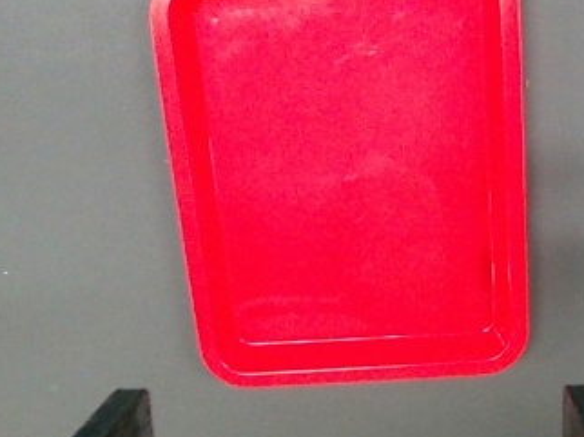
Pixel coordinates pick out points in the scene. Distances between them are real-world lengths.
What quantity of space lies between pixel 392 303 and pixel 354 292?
3.3cm

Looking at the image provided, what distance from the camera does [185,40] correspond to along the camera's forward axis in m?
0.538

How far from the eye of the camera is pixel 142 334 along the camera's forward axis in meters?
0.631

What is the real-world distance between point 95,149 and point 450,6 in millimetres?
301

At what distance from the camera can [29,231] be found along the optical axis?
618mm

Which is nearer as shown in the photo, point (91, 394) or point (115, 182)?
point (115, 182)

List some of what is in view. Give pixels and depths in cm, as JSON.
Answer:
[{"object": "red tray", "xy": [345, 160], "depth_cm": 55.5}]

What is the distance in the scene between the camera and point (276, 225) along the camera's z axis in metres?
0.582

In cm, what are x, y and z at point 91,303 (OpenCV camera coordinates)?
(-16.5, 7.0, 63.0)

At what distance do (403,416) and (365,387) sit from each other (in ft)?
0.142

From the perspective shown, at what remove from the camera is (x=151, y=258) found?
0.608 m

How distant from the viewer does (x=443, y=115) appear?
20.90 inches

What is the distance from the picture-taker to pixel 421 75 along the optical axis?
0.524 m

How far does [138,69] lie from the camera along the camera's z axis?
560 mm

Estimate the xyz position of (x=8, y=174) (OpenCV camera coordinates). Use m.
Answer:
(-0.225, -0.037, 0.605)

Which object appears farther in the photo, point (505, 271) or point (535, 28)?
point (505, 271)

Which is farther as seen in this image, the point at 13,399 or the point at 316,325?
the point at 13,399

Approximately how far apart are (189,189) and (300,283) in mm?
119
